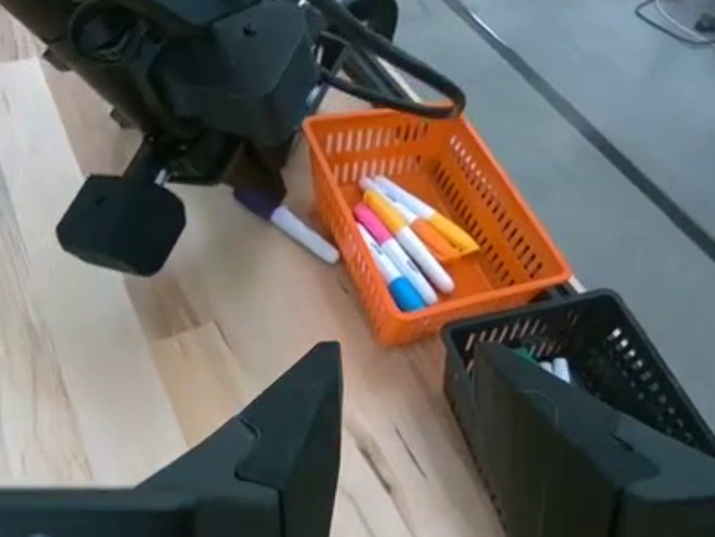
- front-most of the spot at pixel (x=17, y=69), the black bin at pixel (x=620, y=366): black bin at pixel (x=620, y=366)
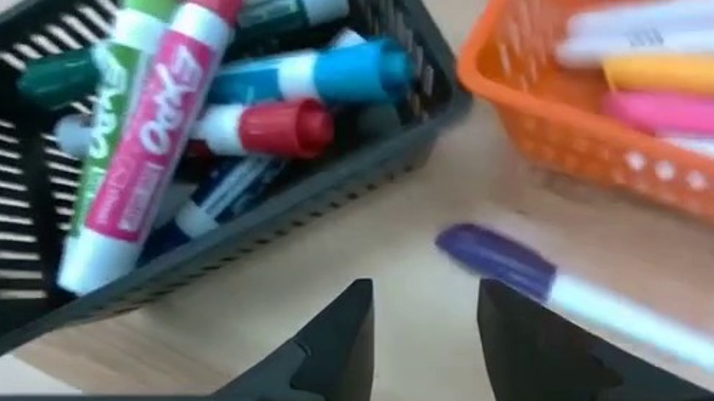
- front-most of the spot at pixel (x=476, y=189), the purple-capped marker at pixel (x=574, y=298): purple-capped marker at pixel (x=574, y=298)
